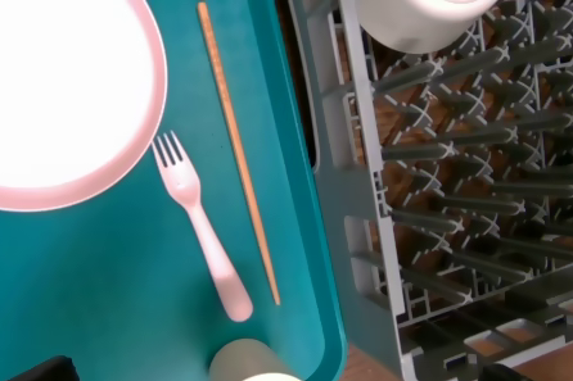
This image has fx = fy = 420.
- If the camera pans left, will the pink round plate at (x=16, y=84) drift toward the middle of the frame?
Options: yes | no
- yes
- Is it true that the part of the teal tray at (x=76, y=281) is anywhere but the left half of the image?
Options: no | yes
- no
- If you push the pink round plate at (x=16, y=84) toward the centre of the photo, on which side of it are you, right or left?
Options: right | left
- left
